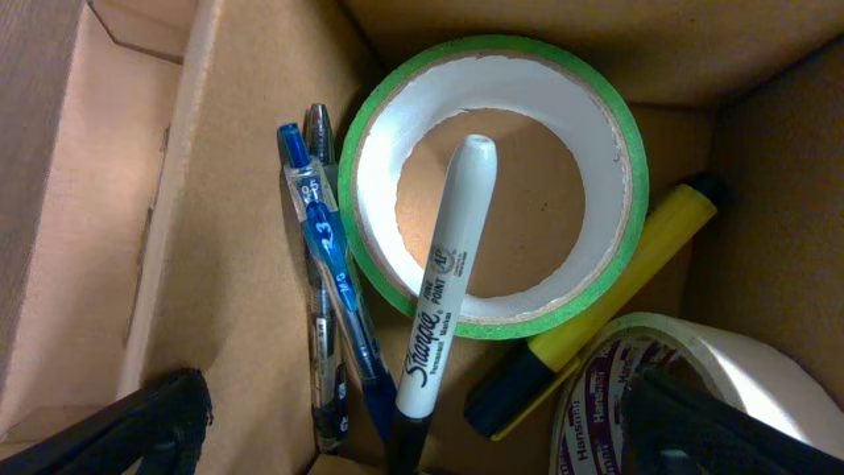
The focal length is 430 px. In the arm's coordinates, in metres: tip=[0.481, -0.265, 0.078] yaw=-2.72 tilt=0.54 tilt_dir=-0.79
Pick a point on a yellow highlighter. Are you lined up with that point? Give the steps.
Yellow highlighter: pixel (543, 360)
Going straight down, the gripper lands at: (431, 372)
Gap right in the picture ≈ 0.031 m
Gap up in the picture ≈ -0.004 m
Picture right, in the arm's axes = (cos(yaw), sin(yaw)) = (cos(-2.72), sin(-2.72)) = (-0.912, -0.409)
Picture up, in the arm's axes = (-sin(yaw), cos(yaw)) = (0.409, -0.912)
Move = gap right * picture right + gap up * picture up = 0.031 * (-0.912, -0.409) + (-0.004) * (0.409, -0.912) = (-0.030, -0.009) m
Target = tip + move = (0.481, -0.265) + (-0.030, -0.009) = (0.451, -0.274) m
Length of the move = sqrt((-0.030)^2 + (-0.009)^2) = 0.031 m
Lined up (within 0.02 m)? 0.031 >= 0.02, so no
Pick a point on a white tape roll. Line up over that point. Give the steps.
White tape roll: pixel (748, 375)
Going straight down, the gripper lands at: (431, 372)
Gap right in the picture ≈ 0.070 m
Gap up in the picture ≈ 0.006 m
Picture right, in the arm's axes = (cos(yaw), sin(yaw)) = (cos(-2.72), sin(-2.72)) = (-0.912, -0.409)
Picture up, in the arm's axes = (-sin(yaw), cos(yaw)) = (0.409, -0.912)
Move = gap right * picture right + gap up * picture up = 0.070 * (-0.912, -0.409) + 0.006 * (0.409, -0.912) = (-0.061, -0.034) m
Target = tip + move = (0.481, -0.265) + (-0.061, -0.034) = (0.420, -0.299) m
Length of the move = sqrt((-0.061)^2 + (-0.034)^2) = 0.070 m
Already lined up (within 0.02 m)? 0.070 >= 0.02, so no
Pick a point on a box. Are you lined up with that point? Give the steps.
Box: pixel (153, 296)
Going straight down, the gripper lands at: (431, 372)
Gap right in the picture ≈ -0.050 m
Gap up in the picture ≈ 0.021 m
Picture right, in the arm's axes = (cos(yaw), sin(yaw)) = (cos(-2.72), sin(-2.72)) = (-0.912, -0.409)
Picture up, in the arm's axes = (-sin(yaw), cos(yaw)) = (0.409, -0.912)
Move = gap right * picture right + gap up * picture up = -0.050 * (-0.912, -0.409) + 0.021 * (0.409, -0.912) = (0.054, 0.001) m
Target = tip + move = (0.481, -0.265) + (0.054, 0.001) = (0.535, -0.264) m
Length of the move = sqrt(0.054^2 + 0.001^2) = 0.054 m
Lined up (within 0.02 m)? 0.054 >= 0.02, so no
